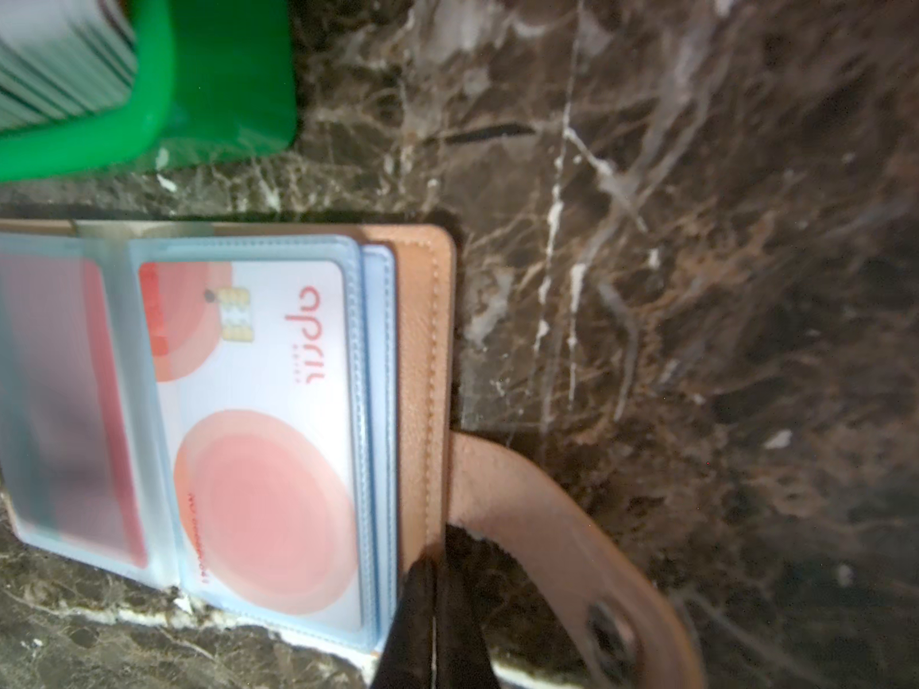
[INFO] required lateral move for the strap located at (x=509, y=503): Right
